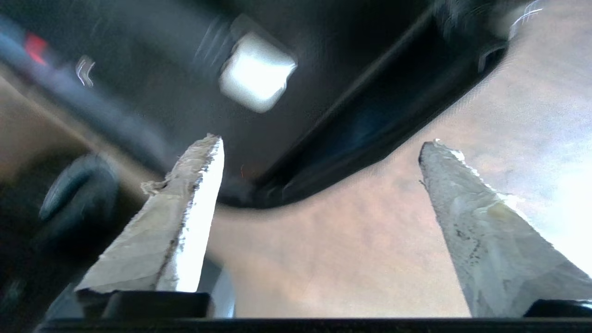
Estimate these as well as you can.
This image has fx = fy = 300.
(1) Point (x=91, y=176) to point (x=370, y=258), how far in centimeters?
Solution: roughly 46.1 cm
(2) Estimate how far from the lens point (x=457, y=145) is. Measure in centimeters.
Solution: roughly 31.4 cm
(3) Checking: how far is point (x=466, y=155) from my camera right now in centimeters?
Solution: roughly 31.9 cm
